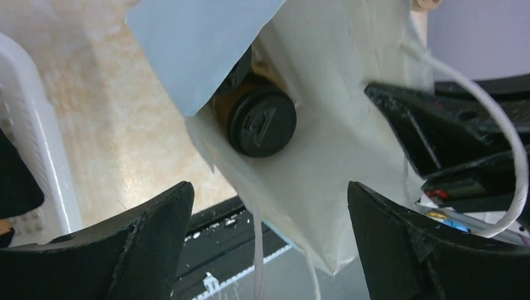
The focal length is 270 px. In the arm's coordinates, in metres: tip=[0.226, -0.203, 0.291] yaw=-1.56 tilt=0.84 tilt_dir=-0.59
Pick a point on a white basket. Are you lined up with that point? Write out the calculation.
White basket: at (28, 119)
Going straight down, the gripper lands at: (164, 128)
Gap right in the image ≈ -0.130 m
Gap up in the image ≈ 0.027 m
Image right, in the arm's axes = (cos(yaw), sin(yaw)) = (cos(-1.56), sin(-1.56)) = (0.011, -1.000)
Image up, in the arm's axes = (-sin(yaw), cos(yaw)) = (1.000, 0.011)
Move = gap right * image right + gap up * image up = -0.130 * (0.011, -1.000) + 0.027 * (1.000, 0.011) = (0.026, 0.130) m
New position = tip + move = (0.226, -0.203) + (0.026, 0.130) = (0.252, -0.073) m
Distance to move = sqrt(0.026^2 + 0.130^2) = 0.133 m
Lined up (within 0.02 m)? 0.133 >= 0.02, so no
